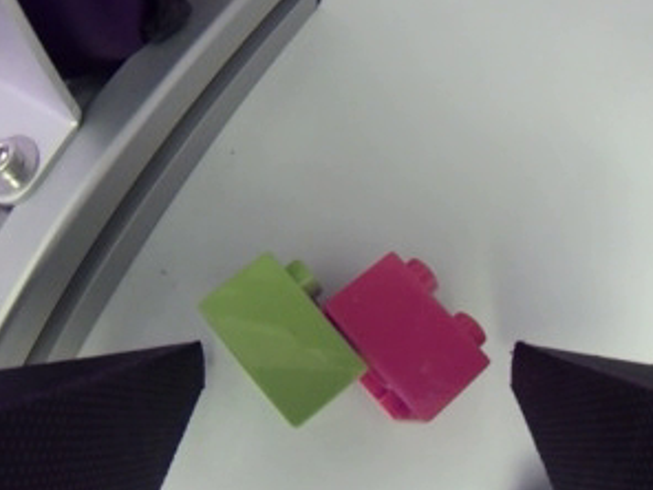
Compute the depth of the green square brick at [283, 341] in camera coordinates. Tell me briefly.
Roughly 3.7in from the viewpoint.
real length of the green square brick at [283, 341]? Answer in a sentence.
I make the green square brick at [283, 341] about 1.2in.
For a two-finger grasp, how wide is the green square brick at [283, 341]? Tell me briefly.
Probably around 0.7in.
